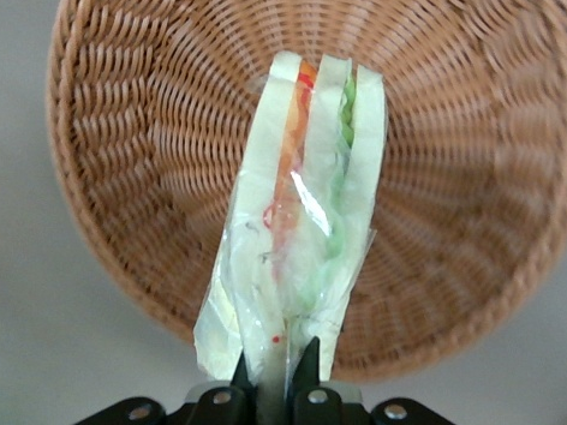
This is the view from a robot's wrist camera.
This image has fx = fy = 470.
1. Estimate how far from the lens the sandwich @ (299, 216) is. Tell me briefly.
0.158 meters.
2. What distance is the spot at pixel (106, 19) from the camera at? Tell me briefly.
Roughly 0.260 meters.
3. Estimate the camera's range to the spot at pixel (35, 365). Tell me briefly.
About 0.426 meters from the camera.
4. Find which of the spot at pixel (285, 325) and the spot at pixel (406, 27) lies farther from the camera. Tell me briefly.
The spot at pixel (406, 27) is further away.
